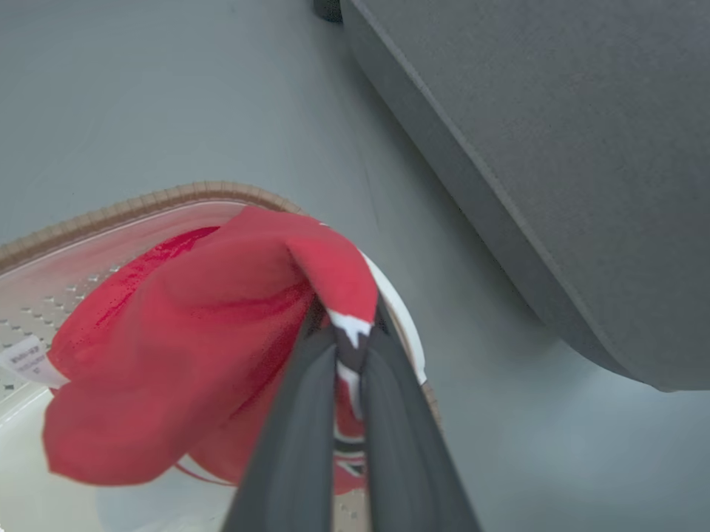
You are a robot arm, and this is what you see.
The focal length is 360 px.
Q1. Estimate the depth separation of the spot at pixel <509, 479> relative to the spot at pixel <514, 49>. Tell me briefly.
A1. Around 12.0 centimetres, I think.

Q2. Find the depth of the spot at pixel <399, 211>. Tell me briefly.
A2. Somewhere near 46.1 centimetres.

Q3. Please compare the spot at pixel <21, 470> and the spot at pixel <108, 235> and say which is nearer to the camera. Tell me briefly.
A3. The spot at pixel <108, 235>, I think.

